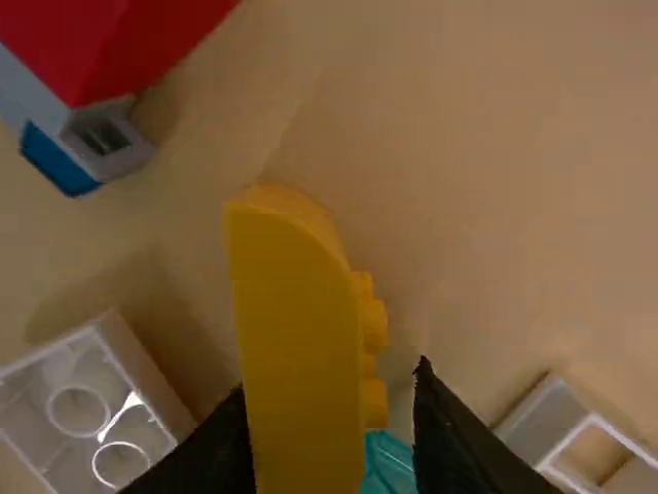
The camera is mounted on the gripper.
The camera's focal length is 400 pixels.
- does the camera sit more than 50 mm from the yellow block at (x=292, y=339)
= yes
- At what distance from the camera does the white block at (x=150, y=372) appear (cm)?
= 9.2
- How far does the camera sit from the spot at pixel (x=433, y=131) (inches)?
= 3.4
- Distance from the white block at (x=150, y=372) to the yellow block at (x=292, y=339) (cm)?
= 4.5
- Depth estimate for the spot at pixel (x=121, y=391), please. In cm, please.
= 8.6
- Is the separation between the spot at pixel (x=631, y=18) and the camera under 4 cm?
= no
